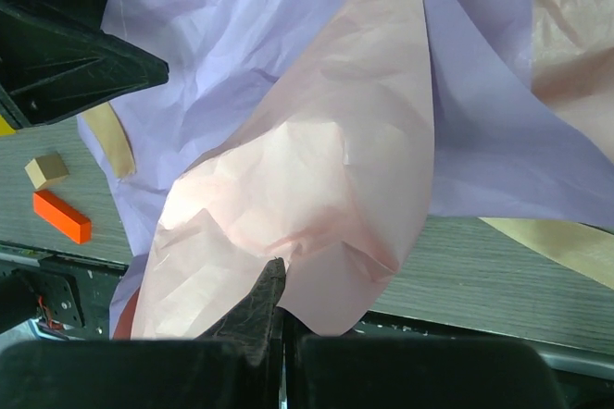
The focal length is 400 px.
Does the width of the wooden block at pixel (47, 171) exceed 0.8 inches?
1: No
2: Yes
2
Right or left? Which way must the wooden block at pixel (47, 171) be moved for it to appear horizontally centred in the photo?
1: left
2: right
2
